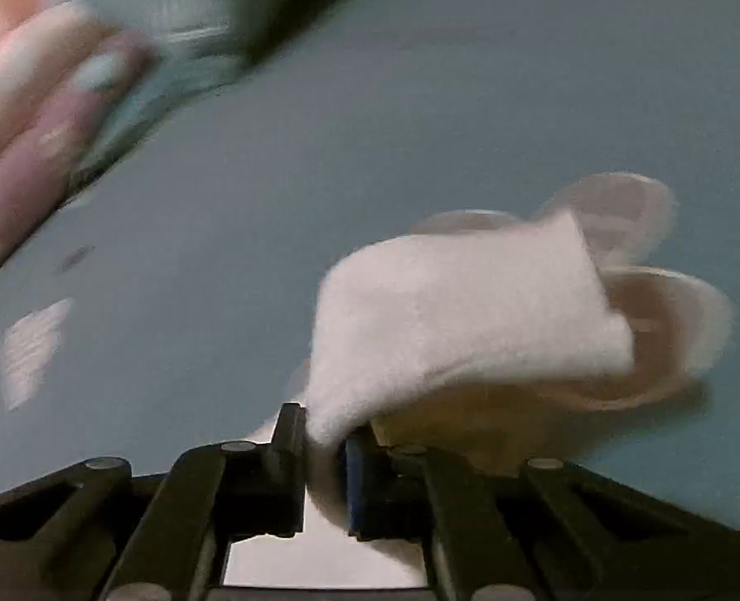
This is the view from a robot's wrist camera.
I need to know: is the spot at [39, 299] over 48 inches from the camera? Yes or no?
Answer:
No
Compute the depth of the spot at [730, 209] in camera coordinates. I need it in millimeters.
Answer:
201 millimeters
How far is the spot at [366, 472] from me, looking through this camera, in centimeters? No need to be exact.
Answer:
10 centimeters
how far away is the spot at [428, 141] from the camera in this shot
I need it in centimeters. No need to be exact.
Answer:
35 centimeters
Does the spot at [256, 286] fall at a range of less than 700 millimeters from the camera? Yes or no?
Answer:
Yes
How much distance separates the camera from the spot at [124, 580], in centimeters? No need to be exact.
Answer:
6 centimeters
